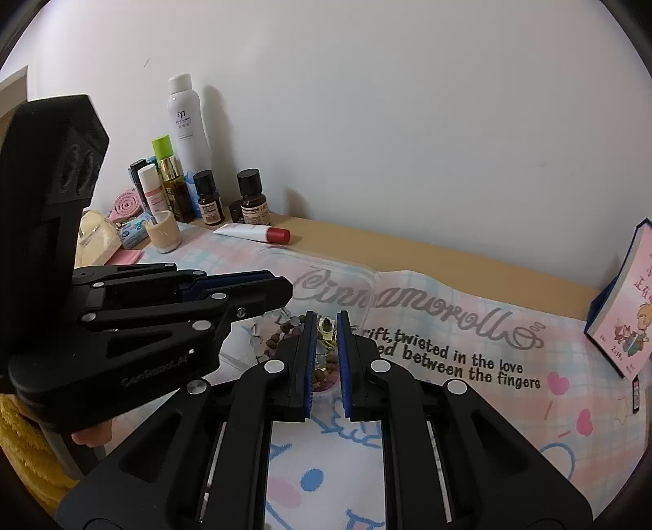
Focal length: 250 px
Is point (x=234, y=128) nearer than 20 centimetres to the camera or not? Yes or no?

no

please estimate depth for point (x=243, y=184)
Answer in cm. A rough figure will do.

approx. 30 centimetres

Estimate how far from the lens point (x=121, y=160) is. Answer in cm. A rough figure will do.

approx. 47 centimetres

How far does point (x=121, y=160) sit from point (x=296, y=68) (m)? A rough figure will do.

approx. 0.56 metres

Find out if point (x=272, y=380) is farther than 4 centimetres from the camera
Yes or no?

yes

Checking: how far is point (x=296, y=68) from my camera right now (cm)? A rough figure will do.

approx. 24 centimetres

